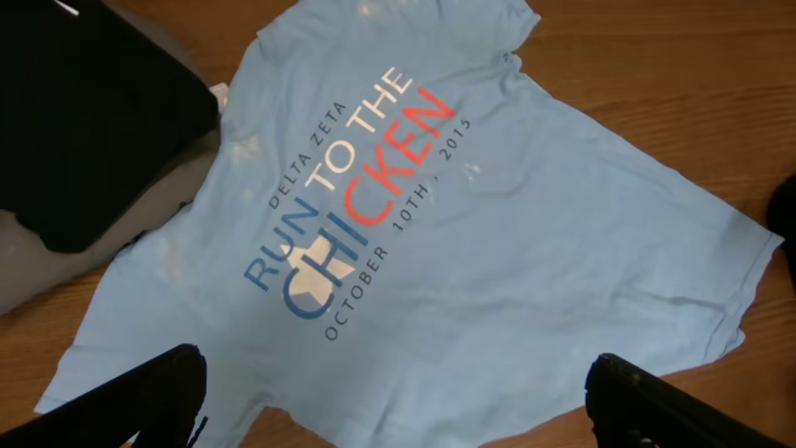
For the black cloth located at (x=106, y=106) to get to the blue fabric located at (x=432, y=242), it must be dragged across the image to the right.
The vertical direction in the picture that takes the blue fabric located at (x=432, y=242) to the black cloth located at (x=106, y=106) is up.
